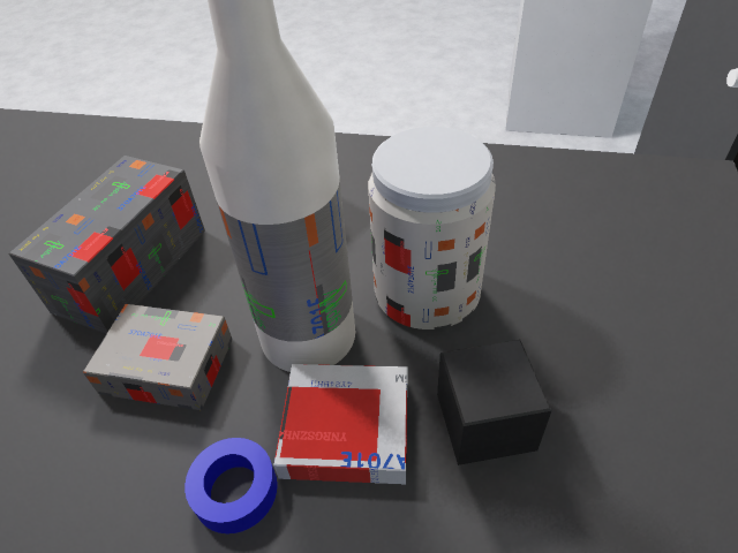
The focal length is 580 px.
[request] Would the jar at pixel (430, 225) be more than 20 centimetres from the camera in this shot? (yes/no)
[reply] Yes
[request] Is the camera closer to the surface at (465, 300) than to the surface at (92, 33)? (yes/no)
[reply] Yes
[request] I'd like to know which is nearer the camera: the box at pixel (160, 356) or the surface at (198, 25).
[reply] The box at pixel (160, 356)
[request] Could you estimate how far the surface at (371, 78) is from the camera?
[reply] Roughly 209.2 centimetres
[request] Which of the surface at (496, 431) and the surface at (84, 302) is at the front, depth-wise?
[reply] The surface at (496, 431)
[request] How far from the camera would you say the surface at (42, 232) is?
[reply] Roughly 44.9 centimetres
